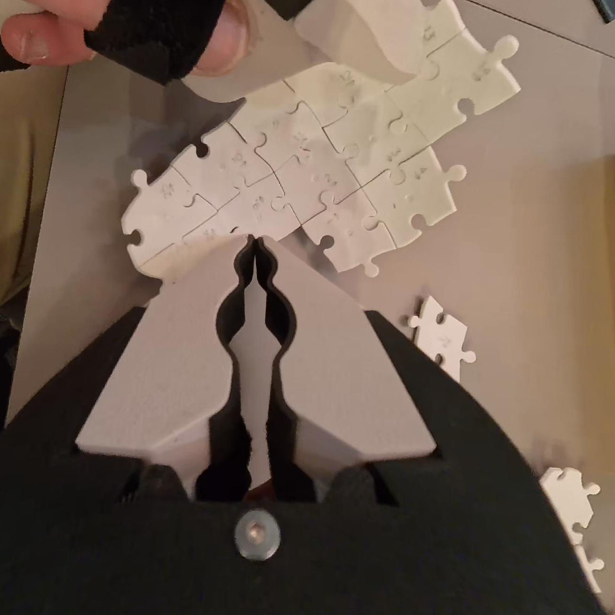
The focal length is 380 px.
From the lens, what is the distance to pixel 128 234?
125 mm

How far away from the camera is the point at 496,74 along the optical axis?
0.110 metres

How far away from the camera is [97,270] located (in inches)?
5.17

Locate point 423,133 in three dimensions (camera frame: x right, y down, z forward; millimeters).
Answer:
(39, -61, 132)

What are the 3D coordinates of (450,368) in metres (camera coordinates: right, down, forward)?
(0.064, 0.027, 0.191)

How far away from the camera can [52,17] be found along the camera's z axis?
9.7 cm

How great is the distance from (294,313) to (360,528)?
51mm

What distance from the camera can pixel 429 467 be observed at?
68 mm

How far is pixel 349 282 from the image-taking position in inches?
6.82

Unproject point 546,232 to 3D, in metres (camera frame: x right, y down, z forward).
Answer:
(0.124, -0.042, 0.217)

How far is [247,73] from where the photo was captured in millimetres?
101

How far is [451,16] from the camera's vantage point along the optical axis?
0.101 meters

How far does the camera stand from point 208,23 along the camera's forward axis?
0.075 m

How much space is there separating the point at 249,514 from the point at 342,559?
0.013m

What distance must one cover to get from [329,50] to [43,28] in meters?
0.088

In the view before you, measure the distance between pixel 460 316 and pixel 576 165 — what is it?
11.4 cm

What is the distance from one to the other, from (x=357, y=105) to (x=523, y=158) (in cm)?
12.4
